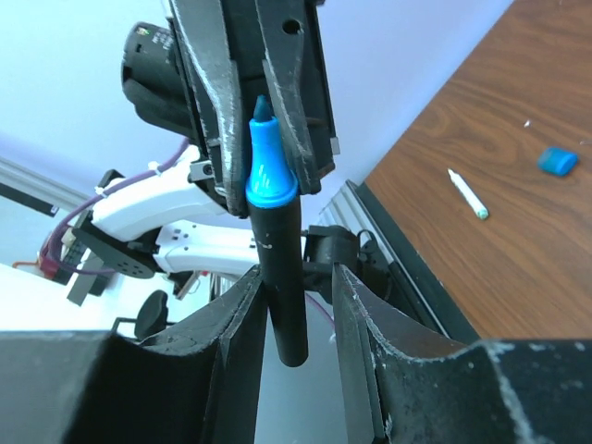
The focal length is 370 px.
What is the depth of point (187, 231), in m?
0.473
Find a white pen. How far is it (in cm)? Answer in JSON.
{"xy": [475, 203], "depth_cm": 46.4}
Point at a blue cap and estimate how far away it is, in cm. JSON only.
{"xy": [556, 161], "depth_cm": 39.0}
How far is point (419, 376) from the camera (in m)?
0.045
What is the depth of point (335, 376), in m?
0.536
